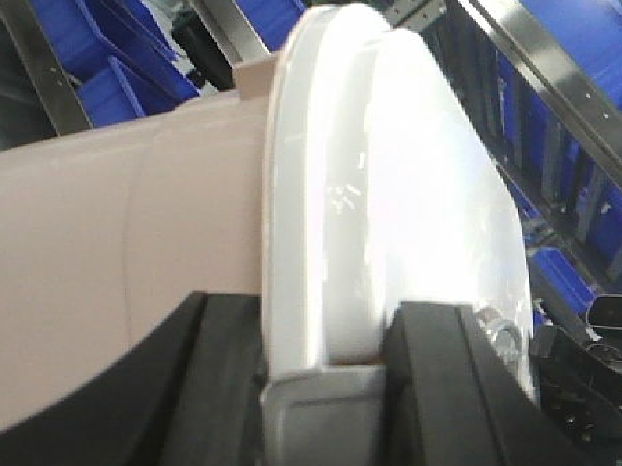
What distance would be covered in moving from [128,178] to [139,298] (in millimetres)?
29

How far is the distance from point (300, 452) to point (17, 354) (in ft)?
0.312

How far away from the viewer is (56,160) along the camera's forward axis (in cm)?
18.0

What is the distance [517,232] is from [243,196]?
0.138 meters

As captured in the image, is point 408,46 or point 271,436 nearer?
point 271,436

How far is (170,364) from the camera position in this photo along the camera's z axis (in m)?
0.091

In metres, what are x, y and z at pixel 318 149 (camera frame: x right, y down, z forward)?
(0.001, -0.014, 0.116)

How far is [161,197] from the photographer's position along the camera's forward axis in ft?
0.488

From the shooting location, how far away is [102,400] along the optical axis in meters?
0.082

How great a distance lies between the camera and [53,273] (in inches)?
6.34

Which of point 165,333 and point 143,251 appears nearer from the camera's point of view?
point 165,333

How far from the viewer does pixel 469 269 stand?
6.95 inches

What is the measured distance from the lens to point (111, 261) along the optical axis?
0.153 metres

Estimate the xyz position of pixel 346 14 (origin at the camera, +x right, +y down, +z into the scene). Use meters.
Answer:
(0.007, -0.045, 0.140)

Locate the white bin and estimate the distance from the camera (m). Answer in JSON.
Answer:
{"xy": [68, 275], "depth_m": 0.159}

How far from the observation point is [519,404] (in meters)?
0.088

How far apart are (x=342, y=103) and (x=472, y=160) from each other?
8.0 centimetres

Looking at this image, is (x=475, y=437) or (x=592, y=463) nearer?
(x=475, y=437)
